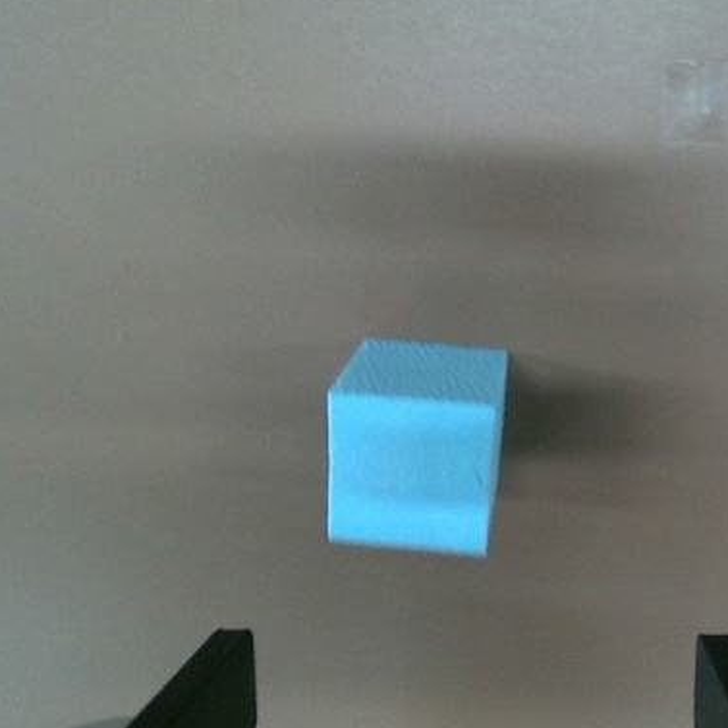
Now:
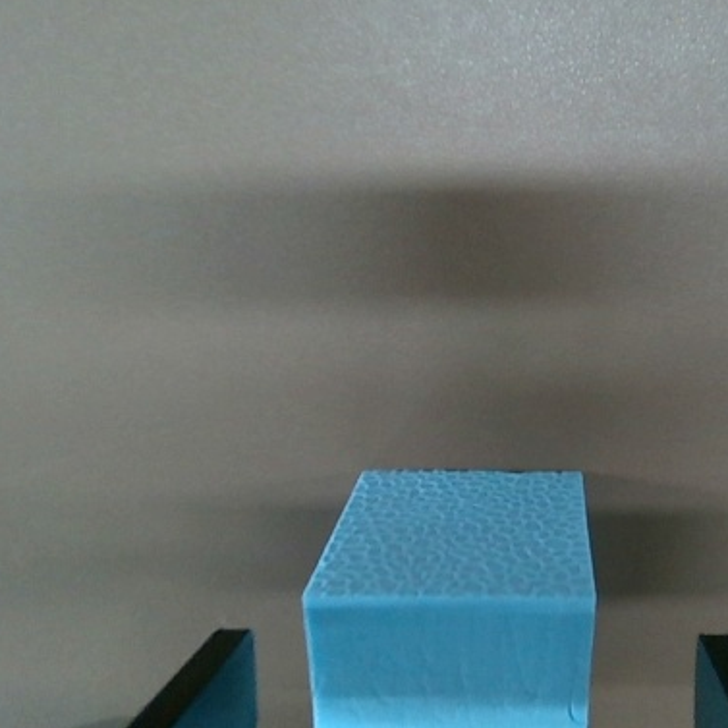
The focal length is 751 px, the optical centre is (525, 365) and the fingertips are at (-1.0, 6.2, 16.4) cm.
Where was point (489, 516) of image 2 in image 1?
[442, 366]
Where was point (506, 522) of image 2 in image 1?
[452, 370]
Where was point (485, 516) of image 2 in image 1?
[441, 366]
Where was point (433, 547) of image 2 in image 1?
[405, 377]
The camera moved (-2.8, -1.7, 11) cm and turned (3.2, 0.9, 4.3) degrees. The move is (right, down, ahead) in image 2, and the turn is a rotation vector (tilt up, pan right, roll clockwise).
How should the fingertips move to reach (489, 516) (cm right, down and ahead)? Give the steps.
Same point in image 1: (442, 366)
Lens distortion: small
With the camera's turn undone = (442, 366) rotated by (-3.2, -0.9, -4.3) degrees = (432, 415)
Disparity in y = 415 - 516 = -101 px
Pixels from centre = 415 - 365 = 50 px
Depth = (focal length * move down - pixels from centre * move ahead) / disparity = (751 * (-1.7) - 50 * 11) / (-101) = (-1276.7 - 550) / (-101) = -1826.7 / (-101) = 18.1 cm
Right of the camera = (x - centre x) * depth / focal length = (489 - 525) * 18.1 / 751 = -0.9 cm
Down from the camera = (y - centre y) * depth / focal length = (516 - 365) * 18.1 / 751 = 3.6 cm
From the fingertips = (right, down, depth) - fingertips = (-0.9, 3.6, 18.1) - (-1.0, 6.2, 16.4) = (0.1, -2.6, 1.7) cm
Would the fingertips close on that exact spot? no
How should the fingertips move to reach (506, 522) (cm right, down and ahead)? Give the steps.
Same point in image 1: (452, 370)
Lens distortion: small
With the camera's turn undone = (452, 370) rotated by (-3.2, -0.9, -4.3) degrees = (442, 418)
Disparity in y = 418 - 522 = -104 px
Pixels from centre = 418 - 365 = 53 px
Depth = (focal length * move down - pixels from centre * move ahead) / disparity = (751 * (-1.7) - 53 * 11) / (-104) = (-1276.7 - 583) / (-104) = -1859.7 / (-104) = 17.9 cm
Right of the camera = (x - centre x) * depth / focal length = (506 - 525) * 17.9 / 751 = -0.5 cm
Down from the camera = (y - centre y) * depth / focal length = (522 - 365) * 17.9 / 751 = 3.7 cm
From the fingertips = (right, down, depth) - fingertips = (-0.5, 3.7, 17.9) - (-1.0, 6.2, 16.4) = (0.5, -2.5, 1.5) cm
Would the fingertips close on that exact spot? no
